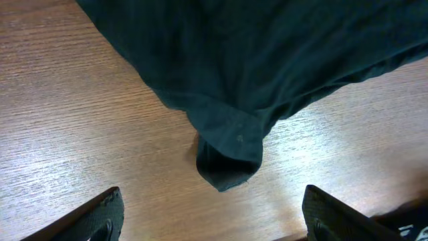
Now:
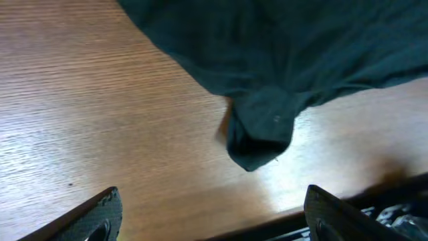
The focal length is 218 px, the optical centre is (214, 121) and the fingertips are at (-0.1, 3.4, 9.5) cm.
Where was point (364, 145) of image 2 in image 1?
[395, 159]
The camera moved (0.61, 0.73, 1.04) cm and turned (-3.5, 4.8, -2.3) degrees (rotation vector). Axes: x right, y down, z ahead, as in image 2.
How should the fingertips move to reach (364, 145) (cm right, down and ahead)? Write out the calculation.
In image 1: (395, 159)
Lens distortion: small
Corrected for the turn = (395, 159) rotated by (3.5, -4.8, 2.3) degrees = (363, 150)
Parallax in y = 150 - 145 = 5 px, too small to triangulate
Depth by eye ~ 26.9 cm
Right of the camera ~ 18.8 cm
Down from the camera ~ 3.1 cm
Offset = (right, down, depth) - fingertips = (18.8, 3.1, 26.9) - (-0.1, 3.4, 9.5) = (18.9, -0.3, 17.4) cm
Between the fingers? no
